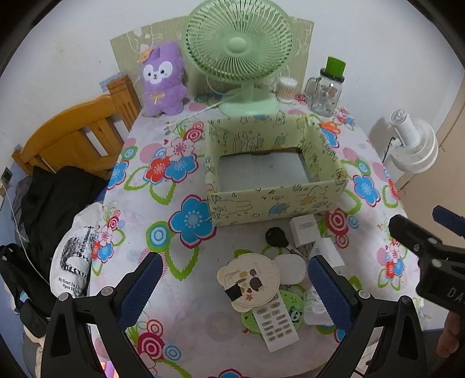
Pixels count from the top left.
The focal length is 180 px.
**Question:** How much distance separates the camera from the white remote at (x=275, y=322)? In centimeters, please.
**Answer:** The camera is 19.4 cm from the white remote at (x=275, y=322).

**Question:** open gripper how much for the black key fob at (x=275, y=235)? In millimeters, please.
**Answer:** The black key fob at (x=275, y=235): about 34 mm.

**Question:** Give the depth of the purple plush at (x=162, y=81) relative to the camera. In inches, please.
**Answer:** 14.4 in, roughly.

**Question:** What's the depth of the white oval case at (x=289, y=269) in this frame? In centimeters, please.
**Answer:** It's about 24.0 cm away.

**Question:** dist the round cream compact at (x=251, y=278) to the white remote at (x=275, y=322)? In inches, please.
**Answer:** Estimated: 2.9 in.

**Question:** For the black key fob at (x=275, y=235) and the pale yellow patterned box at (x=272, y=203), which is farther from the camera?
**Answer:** The black key fob is deeper.

